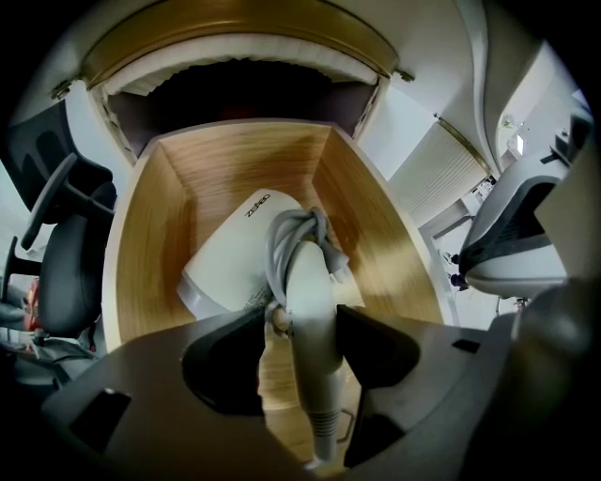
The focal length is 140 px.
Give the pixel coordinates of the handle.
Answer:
(310,310)

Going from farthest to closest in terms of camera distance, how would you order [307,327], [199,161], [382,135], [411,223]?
[382,135], [199,161], [411,223], [307,327]

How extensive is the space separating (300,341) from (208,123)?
0.656ft

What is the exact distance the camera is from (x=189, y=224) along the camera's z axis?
0.147 metres

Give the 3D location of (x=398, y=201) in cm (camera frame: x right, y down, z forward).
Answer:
(8.3, -3.2, 10.7)

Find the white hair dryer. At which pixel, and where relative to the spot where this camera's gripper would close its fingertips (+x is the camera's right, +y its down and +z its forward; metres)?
(239, 258), offset (-0.047, -0.041, -0.027)

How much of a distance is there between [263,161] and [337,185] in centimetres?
9.7

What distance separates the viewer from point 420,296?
0.309 feet

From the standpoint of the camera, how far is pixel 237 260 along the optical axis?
83 millimetres

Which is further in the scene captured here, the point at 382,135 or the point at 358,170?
the point at 382,135

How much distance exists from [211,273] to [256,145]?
0.460 feet

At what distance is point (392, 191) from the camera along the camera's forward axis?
111mm

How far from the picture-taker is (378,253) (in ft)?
0.431

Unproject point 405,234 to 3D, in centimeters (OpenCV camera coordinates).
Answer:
(8.3, -0.3, 10.0)

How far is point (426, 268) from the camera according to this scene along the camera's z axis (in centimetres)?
8.8

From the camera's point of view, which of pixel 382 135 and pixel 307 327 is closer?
pixel 307 327

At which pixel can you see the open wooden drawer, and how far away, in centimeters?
(366, 225), 14.1 centimeters

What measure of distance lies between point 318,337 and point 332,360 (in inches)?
0.73

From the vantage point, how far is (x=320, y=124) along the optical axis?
0.464 ft

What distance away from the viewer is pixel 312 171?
0.665 feet
